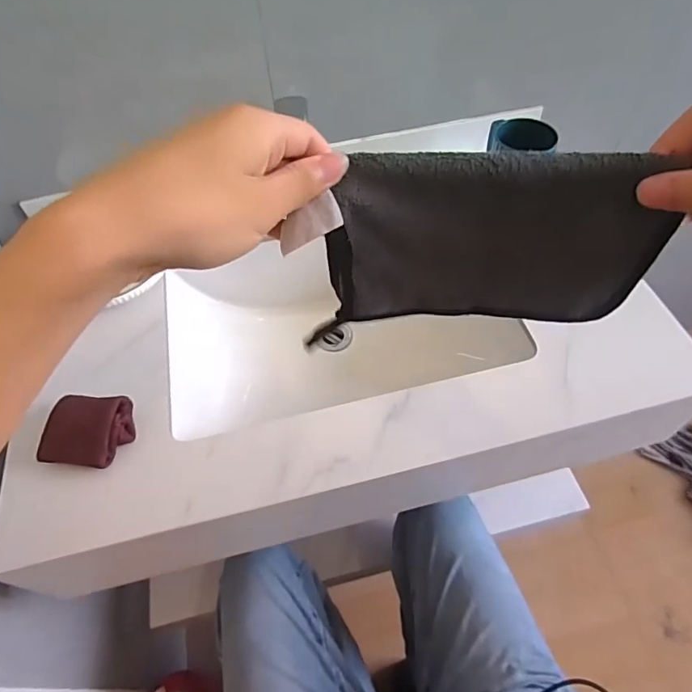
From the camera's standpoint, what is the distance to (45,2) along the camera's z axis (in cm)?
56.3

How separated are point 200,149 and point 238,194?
0.075 ft

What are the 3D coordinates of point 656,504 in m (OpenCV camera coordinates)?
(0.802, 0.411, 1.279)

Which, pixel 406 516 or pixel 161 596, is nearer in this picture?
pixel 406 516

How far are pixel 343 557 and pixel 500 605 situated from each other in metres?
0.325

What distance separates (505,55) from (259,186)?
0.821m

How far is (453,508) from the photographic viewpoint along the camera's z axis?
0.726m

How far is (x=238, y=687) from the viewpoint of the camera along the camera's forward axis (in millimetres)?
633

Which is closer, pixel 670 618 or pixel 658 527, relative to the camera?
pixel 670 618

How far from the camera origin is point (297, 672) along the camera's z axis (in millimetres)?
640

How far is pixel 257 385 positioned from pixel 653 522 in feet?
3.873

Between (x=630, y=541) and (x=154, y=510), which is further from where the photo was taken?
(x=630, y=541)

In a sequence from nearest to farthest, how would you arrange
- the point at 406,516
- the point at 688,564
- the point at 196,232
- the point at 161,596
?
the point at 196,232
the point at 406,516
the point at 161,596
the point at 688,564

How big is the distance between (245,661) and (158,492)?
0.288m

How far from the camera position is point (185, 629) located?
1167 millimetres

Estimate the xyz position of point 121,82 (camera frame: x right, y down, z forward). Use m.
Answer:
(-0.295, -0.346, 0.648)

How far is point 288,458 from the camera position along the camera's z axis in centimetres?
52.9

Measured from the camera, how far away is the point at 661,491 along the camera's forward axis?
4.200ft

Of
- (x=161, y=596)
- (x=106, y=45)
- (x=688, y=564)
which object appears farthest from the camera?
(x=688, y=564)

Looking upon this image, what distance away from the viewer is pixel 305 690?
613 mm

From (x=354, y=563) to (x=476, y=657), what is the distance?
1.068 feet

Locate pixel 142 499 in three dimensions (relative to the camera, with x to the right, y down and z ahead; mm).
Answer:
(-215, 162, 525)

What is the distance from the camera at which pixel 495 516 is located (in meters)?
0.942
